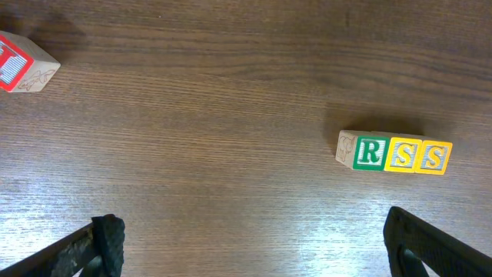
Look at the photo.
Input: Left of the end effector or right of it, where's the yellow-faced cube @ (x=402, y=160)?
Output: right
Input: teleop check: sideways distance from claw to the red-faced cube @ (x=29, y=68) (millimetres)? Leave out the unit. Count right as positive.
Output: -146
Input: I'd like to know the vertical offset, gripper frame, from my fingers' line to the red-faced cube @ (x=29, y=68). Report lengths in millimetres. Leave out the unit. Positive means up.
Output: +42
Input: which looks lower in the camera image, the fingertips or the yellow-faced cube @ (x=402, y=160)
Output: the fingertips
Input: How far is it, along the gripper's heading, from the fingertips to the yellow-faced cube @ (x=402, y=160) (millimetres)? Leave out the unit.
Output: 115
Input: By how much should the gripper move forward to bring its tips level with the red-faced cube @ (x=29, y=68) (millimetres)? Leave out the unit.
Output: 99
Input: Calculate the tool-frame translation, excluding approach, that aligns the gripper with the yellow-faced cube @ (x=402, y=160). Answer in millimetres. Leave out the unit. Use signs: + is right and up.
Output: +136, -39
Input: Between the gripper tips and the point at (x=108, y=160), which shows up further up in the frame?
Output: the point at (x=108, y=160)
